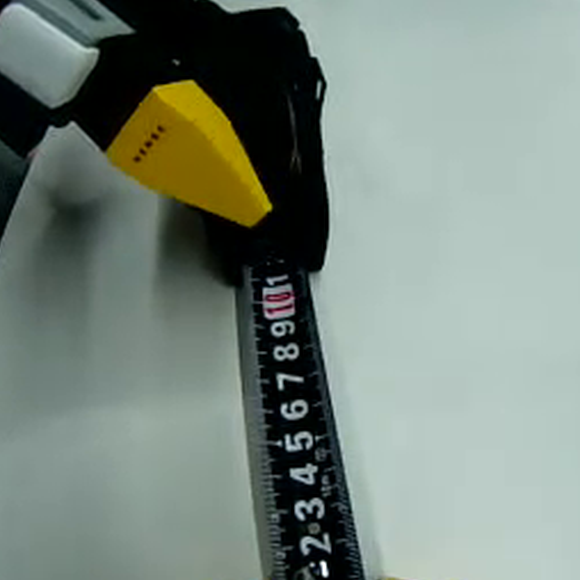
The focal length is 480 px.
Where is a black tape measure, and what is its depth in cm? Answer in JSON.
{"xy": [304, 505], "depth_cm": 12.5}
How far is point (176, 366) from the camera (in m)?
0.17
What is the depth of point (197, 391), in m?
0.16
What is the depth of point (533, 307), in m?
0.17
